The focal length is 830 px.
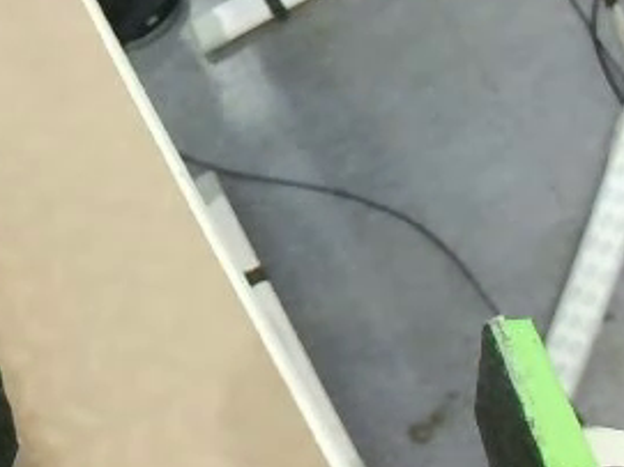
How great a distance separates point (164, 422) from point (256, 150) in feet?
3.19

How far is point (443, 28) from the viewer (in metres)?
1.23

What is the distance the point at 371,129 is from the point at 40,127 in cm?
93.4

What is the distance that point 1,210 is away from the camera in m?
0.32

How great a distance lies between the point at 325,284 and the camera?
3.945ft

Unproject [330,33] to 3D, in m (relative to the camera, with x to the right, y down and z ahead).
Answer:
(0.030, -0.306, 1.255)

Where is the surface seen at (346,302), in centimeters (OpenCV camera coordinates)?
(5.0, 9.9, 119.5)

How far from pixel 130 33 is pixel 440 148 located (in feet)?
1.71

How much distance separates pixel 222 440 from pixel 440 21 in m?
1.04

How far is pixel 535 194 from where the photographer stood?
3.852 feet

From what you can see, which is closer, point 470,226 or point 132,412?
point 132,412

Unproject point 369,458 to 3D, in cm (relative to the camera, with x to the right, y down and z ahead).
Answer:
(8.4, 32.1, 116.0)

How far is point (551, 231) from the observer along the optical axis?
1.16 m

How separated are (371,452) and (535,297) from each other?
0.32 m

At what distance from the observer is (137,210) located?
0.31 meters

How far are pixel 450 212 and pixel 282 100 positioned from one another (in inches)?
11.98

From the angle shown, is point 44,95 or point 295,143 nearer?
point 44,95

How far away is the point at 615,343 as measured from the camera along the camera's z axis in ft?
3.72

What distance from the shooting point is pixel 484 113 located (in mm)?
1202

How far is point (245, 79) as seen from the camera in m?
1.26

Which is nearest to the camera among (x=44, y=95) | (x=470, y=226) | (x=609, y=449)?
(x=609, y=449)

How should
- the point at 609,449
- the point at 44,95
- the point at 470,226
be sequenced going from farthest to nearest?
the point at 470,226
the point at 44,95
the point at 609,449

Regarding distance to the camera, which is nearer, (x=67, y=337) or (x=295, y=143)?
(x=67, y=337)
